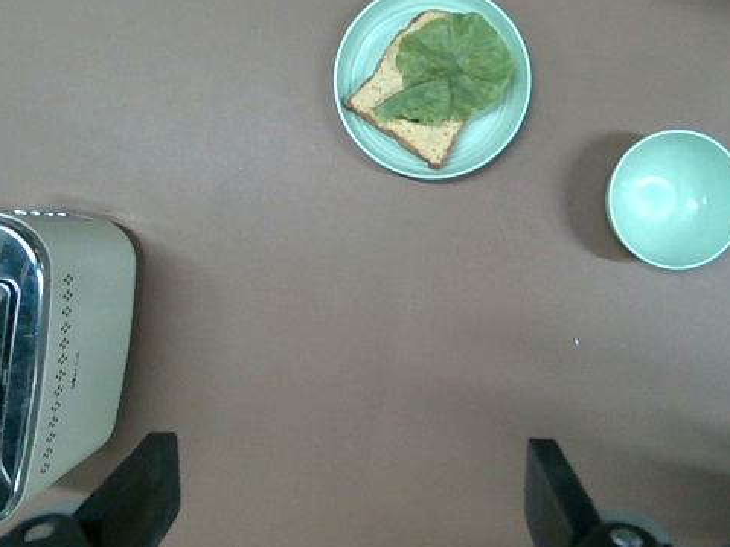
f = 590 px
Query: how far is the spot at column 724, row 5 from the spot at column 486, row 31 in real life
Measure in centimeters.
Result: 25.7 centimeters.
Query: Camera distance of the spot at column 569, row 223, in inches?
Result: 24.0 inches.
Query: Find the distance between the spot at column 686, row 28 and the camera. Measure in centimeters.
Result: 59.1 centimeters.
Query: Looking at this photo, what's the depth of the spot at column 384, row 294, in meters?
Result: 0.625 meters.
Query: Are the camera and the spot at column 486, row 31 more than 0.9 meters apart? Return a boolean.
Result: False
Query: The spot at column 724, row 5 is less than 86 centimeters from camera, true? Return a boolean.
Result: True
